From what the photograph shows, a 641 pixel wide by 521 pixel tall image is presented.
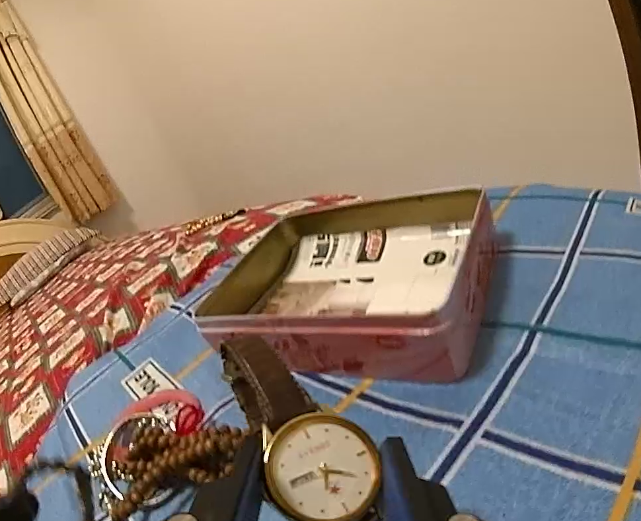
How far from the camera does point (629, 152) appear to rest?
0.931m

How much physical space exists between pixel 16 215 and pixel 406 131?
6.679 feet

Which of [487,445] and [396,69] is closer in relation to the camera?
[487,445]

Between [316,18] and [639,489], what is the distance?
1.564m

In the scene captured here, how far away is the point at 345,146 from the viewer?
62.20 inches

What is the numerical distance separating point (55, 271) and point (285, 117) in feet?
4.050

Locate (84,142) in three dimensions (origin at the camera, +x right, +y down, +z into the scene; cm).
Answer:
(-134.6, -75.7, 202.1)

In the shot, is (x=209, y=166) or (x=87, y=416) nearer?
(x=87, y=416)

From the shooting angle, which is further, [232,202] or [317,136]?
[232,202]

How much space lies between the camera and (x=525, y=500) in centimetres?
12.3

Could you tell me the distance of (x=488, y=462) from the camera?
0.147 meters

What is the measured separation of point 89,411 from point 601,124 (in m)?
1.344

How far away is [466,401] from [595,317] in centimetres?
9.1

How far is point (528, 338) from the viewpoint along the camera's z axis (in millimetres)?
201

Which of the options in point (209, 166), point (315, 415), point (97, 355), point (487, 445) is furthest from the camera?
point (209, 166)

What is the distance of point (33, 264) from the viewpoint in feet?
5.140

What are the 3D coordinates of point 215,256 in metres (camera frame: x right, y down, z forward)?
(-0.147, -0.008, 0.560)

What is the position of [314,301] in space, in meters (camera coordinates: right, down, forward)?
(-0.005, 0.033, 0.327)

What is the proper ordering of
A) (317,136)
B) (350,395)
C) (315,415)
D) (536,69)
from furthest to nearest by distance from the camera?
(317,136) > (536,69) > (350,395) > (315,415)

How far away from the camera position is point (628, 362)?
15.1 cm

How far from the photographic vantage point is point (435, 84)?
48.08 inches

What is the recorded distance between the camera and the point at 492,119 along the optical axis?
117.3cm

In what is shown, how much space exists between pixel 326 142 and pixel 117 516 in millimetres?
1589
